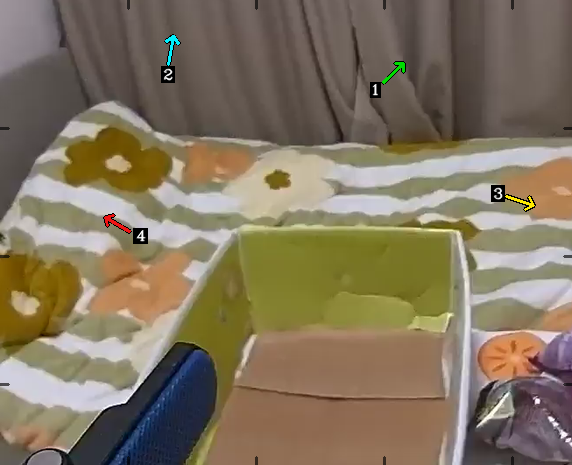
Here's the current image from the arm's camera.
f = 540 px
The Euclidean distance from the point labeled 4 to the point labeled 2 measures 2.3 feet.
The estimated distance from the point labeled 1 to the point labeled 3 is 1.8 feet.
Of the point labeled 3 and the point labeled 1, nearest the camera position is the point labeled 3.
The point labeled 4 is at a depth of 3.9 feet.
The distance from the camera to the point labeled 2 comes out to 5.2 feet.
